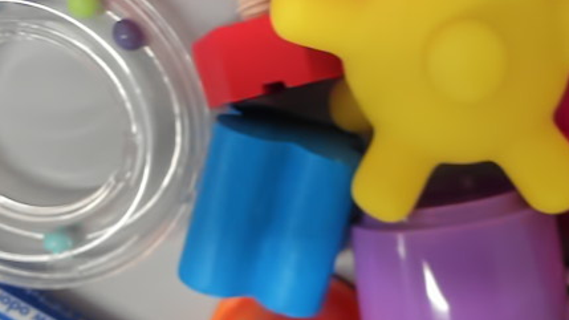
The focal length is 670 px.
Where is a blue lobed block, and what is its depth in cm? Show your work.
Location: (275, 203)
Edges: (251, 297), (295, 123)
Apparent size = sqrt((295 - 251)**2 + (297 - 123)**2) = 179 px
Actual size ~ 4.3 cm
Depth = focal length * actual size / apparent size = 670 * 4.3 / 179 = 16.1 cm
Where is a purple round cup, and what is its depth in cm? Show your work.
Location: (470, 314)
Edges: (362, 319), (566, 281)
Apparent size = sqrt((566 - 362)**2 + (319 - 281)**2) = 208 px
Actual size ~ 4.8 cm
Depth = focal length * actual size / apparent size = 670 * 4.8 / 208 = 15.5 cm
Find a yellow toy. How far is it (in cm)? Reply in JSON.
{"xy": [460, 41], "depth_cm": 11.8}
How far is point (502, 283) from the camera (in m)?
0.146
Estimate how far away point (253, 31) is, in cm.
14.5
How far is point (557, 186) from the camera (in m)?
0.140
